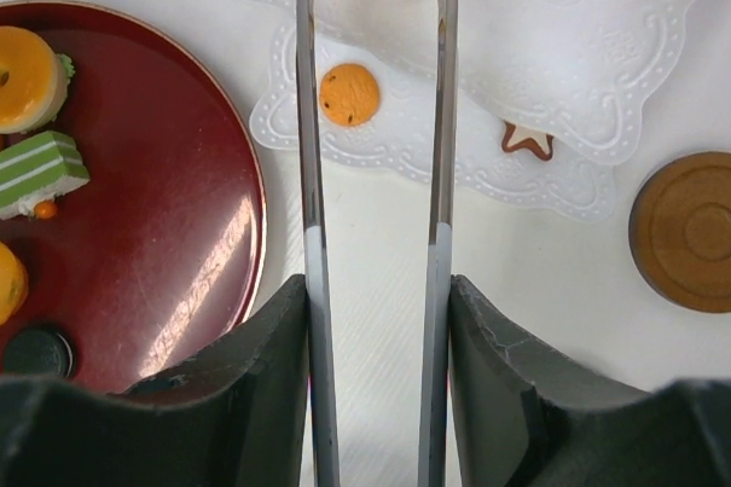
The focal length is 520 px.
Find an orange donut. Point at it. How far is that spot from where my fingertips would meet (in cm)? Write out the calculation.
Where the fingertips would meet: pixel (379, 284), depth ≈ 15.0 cm
Orange donut: pixel (9, 69), depth ≈ 33.5 cm
Forward = object depth - fingertip depth = 33.5 - 15.0 = 18.5 cm
Right of the fingertips ≈ -24.2 cm
Down from the fingertips ≈ -11.8 cm
Total distance = √(forward² + right² + down²) = √(18.5² + (-24.2)² + (-11.8)²) = 32.7 cm
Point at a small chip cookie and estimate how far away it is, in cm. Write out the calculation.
Position in the image: (351, 91)
Edge pixels: (335, 67), (362, 122)
Span in the image = √((362 - 335)² + (122 - 67)²) = 61 px
Actual span ≈ 4.3 cm
Distance = focal length · actual span / span in the image = 520 · 4.3 / 61 = 36.7 cm
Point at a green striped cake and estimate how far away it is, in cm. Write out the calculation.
Position in the image: (34, 172)
Edge pixels: (13, 146), (38, 202)
Span in the image = √((38 - 13)² + (202 - 146)²) = 61 px
Actual span ≈ 3.9 cm
Distance = focal length · actual span / span in the image = 520 · 3.9 / 61 = 33.2 cm
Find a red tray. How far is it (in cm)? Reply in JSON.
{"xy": [144, 260], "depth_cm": 36.1}
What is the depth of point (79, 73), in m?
0.36
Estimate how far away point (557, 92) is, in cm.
22.2
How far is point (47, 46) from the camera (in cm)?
33.7
